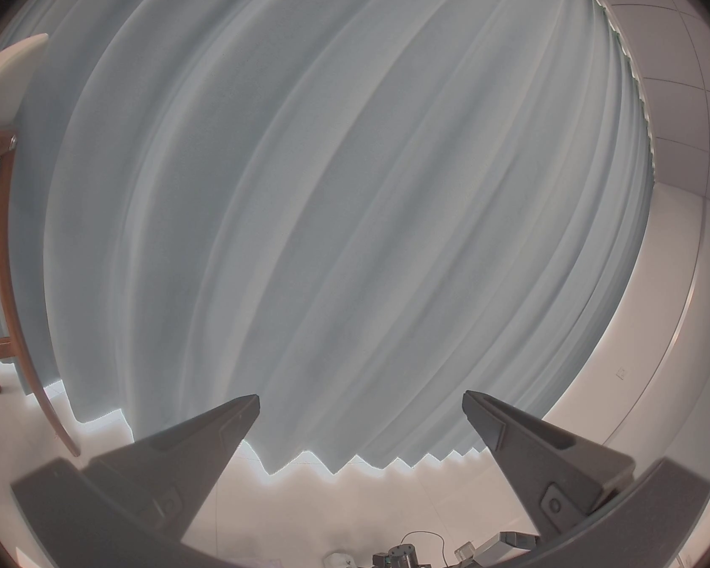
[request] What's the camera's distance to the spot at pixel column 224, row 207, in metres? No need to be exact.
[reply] roughly 0.29 m
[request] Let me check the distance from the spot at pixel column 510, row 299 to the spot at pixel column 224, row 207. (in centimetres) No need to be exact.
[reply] roughly 64 cm
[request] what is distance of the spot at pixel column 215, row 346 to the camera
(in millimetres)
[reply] roughly 329 mm
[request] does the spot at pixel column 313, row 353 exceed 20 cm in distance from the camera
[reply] yes
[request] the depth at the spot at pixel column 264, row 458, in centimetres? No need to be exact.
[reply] roughly 48 cm
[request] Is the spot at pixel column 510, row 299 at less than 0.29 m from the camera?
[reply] no
